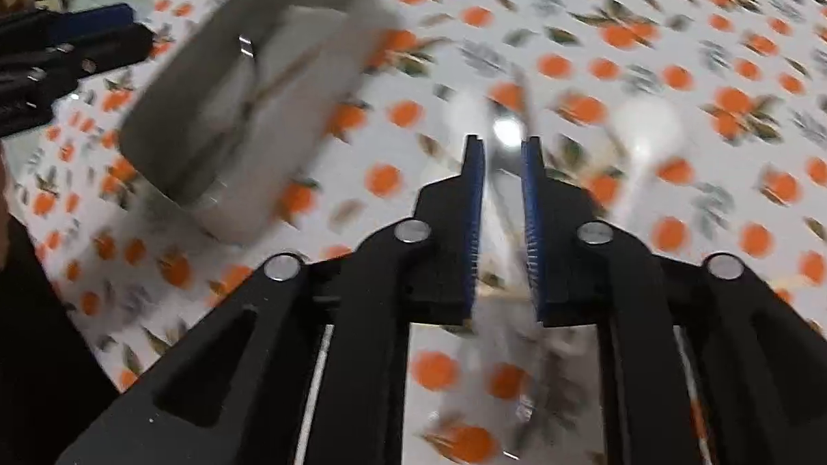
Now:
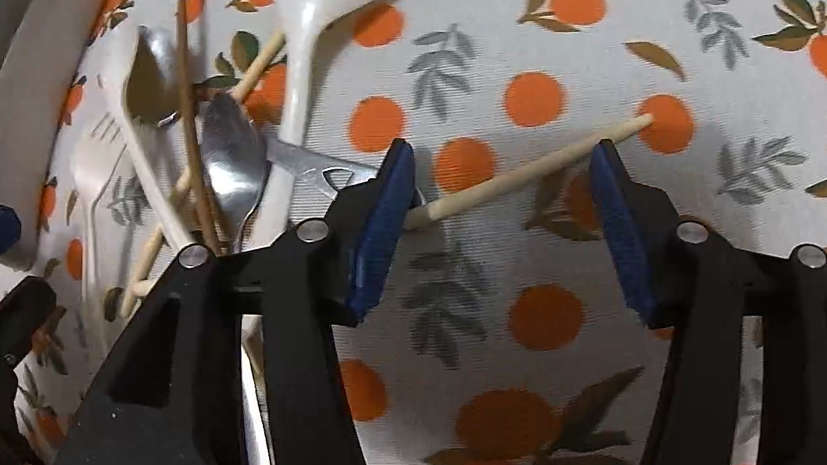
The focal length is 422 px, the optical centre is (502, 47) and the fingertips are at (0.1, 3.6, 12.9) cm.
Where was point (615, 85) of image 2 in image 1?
[795, 242]
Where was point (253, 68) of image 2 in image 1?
[586, 172]
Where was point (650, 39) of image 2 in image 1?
[816, 218]
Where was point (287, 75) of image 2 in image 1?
[620, 188]
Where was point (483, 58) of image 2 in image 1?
[734, 209]
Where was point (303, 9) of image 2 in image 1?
[641, 149]
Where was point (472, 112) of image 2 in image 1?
[725, 240]
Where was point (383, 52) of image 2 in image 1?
[678, 190]
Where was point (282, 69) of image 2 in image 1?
[611, 182]
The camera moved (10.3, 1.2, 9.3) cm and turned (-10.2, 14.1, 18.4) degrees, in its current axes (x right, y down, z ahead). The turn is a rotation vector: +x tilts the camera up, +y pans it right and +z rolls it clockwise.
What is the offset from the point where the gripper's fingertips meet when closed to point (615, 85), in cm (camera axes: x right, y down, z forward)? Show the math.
In image 1: (795, 242)
Lens distortion: too large to triangulate
Depth by eye ~ 14.2 cm
Right of the camera = (x - centre x) * depth / focal length = (615 - 502) * 14.2 / 422 = 3.8 cm
Down from the camera = (y - centre y) * depth / focal length = (85 - 47) * 14.2 / 422 = 1.3 cm
Offset = (right, down, depth) - fingertips = (3.8, 1.3, 14.2) - (0.1, 3.6, 12.9) = (3.7, -2.3, 1.3) cm
Between the fingers? no
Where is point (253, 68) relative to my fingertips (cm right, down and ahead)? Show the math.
In image 1: (586, 172)
Lens distortion: too large to triangulate
Depth by eye ~ 15.1 cm
Right of the camera ~ -10.2 cm
Down from the camera ~ 0.9 cm
Offset = (right, down, depth) - fingertips = (-10.2, 0.9, 15.1) - (0.1, 3.6, 12.9) = (-10.3, -2.7, 2.2) cm
Between the fingers? no
